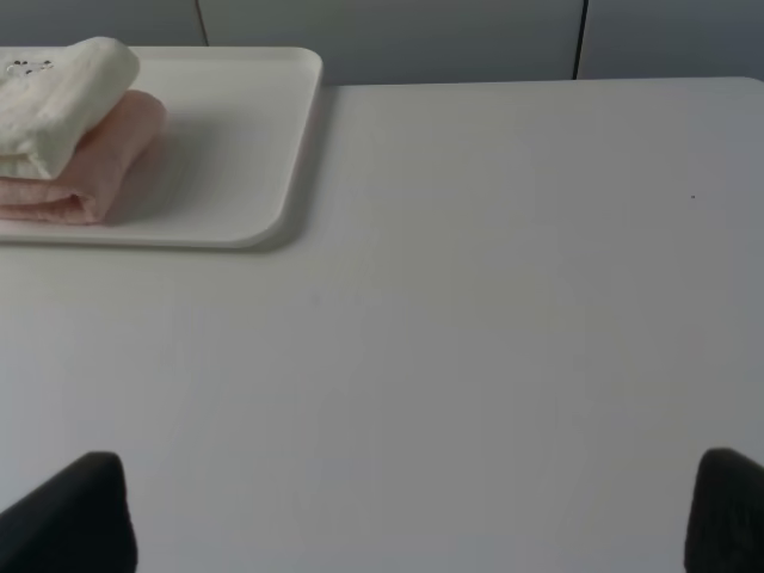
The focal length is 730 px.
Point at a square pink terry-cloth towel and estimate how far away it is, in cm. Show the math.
Position in the image: (78, 197)
Edge pixels: (23, 219), (163, 123)
Size in pixels = sqrt((163 - 23)^2 + (219 - 123)^2) = 170 px
Physical size ≈ 12.8 cm
Depth = focal length * physical size / size in pixels = 730 * 12.8 / 170 = 55.0 cm
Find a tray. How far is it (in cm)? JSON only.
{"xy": [210, 188], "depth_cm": 54.5}
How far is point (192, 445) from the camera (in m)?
0.408
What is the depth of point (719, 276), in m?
0.477
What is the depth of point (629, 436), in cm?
40.5
